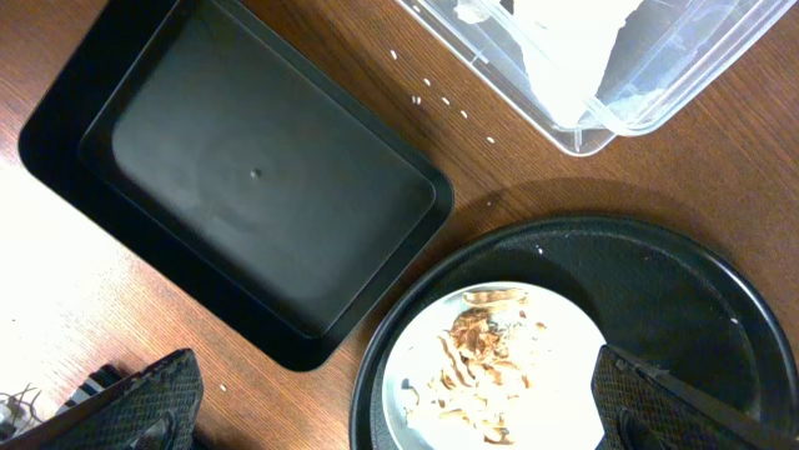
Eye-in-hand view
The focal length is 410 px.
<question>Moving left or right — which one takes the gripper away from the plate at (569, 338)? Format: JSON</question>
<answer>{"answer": "left"}</answer>
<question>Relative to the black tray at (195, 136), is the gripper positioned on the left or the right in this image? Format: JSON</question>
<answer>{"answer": "right"}</answer>
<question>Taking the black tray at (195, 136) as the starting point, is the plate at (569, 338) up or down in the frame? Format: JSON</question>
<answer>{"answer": "down"}</answer>
